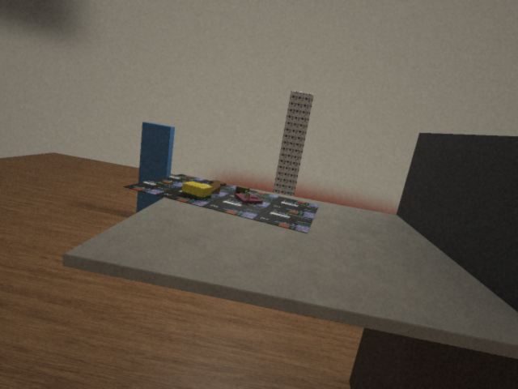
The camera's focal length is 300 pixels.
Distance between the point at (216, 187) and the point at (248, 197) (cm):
15.3
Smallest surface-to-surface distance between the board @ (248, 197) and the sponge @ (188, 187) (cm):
10.5
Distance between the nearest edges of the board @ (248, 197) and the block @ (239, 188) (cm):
3.9
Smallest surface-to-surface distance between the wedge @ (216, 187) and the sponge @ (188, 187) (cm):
4.1
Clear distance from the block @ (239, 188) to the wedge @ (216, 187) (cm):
7.4
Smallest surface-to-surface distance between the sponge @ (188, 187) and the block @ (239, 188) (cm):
16.5
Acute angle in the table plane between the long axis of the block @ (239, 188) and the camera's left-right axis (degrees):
18
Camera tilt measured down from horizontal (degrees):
13
